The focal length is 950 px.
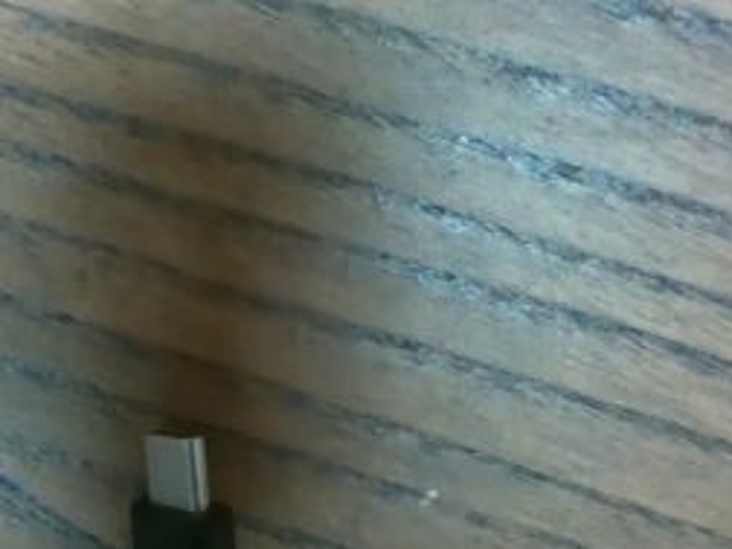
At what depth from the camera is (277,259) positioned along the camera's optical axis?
0.096 m

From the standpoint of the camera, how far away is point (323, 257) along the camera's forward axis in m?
0.097

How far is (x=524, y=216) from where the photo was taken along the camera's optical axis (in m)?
0.099

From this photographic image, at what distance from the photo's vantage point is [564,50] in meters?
0.099

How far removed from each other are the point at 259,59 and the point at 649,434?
5.5cm

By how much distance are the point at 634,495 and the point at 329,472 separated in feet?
0.104

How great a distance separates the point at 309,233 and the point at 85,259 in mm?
23

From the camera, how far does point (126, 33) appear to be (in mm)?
93

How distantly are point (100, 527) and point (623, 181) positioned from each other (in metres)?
0.064

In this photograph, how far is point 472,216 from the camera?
0.323 feet

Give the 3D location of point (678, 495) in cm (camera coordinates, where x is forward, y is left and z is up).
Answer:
(10.2, -3.2, -2.3)

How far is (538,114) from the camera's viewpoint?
0.325 ft

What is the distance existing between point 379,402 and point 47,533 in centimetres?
3.7

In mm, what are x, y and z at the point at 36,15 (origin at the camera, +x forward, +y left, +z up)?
(92, 33, 26)

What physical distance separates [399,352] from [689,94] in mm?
39

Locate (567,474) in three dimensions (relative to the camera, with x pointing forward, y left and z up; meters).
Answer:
(0.101, -0.020, -0.021)

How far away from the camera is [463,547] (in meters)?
0.099

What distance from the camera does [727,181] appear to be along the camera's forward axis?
102mm
